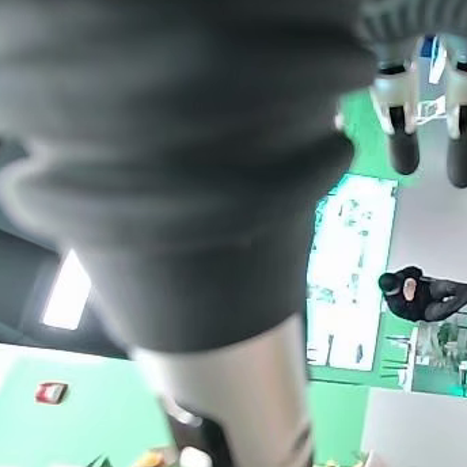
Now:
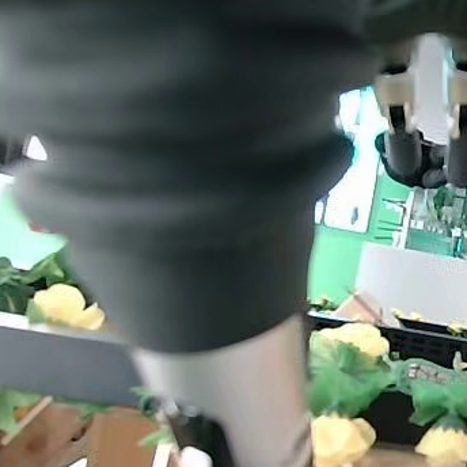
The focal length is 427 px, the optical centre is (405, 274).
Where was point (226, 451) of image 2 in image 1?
on the gripper
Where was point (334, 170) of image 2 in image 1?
on the gripper
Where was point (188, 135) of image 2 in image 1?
on the gripper
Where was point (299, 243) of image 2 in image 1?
on the gripper
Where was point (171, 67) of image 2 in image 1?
on the gripper
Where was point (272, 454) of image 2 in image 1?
on the gripper
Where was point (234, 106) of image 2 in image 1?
on the gripper
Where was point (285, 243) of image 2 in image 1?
on the gripper
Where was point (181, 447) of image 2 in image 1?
on the gripper
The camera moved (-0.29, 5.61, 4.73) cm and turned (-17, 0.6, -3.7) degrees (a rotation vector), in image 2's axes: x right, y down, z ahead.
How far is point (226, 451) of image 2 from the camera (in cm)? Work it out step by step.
Match in image 1: it moves with the camera, so can't triangulate
Estimated depth ≈ 7.7 cm
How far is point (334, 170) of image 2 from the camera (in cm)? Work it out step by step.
Match in image 1: it moves with the camera, so can't triangulate
Estimated depth ≈ 6.0 cm
